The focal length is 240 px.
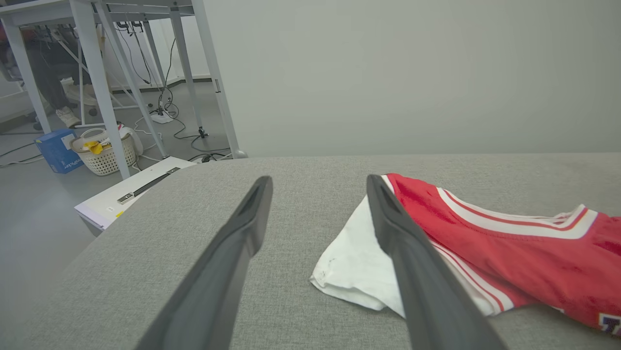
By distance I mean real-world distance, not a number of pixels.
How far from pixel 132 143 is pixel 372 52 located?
1.125 metres

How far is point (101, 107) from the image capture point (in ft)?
2.537

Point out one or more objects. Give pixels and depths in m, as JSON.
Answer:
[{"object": "basket", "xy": [105, 152], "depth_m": 0.968}, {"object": "sleeve", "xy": [354, 262], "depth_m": 0.213}]

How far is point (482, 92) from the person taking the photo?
54.1cm

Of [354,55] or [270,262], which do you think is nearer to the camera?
[270,262]

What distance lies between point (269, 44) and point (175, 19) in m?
0.878

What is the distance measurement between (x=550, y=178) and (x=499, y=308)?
0.770 feet

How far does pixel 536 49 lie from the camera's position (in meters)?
0.484

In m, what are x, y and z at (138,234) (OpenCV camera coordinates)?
(-0.204, 0.079, 0.275)

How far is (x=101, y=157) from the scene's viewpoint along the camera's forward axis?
97.2 centimetres

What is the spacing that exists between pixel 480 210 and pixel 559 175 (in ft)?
0.557

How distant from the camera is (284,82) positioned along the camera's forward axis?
57.6cm

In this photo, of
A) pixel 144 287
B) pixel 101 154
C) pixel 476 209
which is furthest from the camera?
pixel 101 154

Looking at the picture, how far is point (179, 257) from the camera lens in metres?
0.235

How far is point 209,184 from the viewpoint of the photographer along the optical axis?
0.349 metres

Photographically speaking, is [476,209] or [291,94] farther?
[291,94]

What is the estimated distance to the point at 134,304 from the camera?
0.643 feet

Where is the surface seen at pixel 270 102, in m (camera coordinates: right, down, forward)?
(-0.103, -0.165, 0.604)
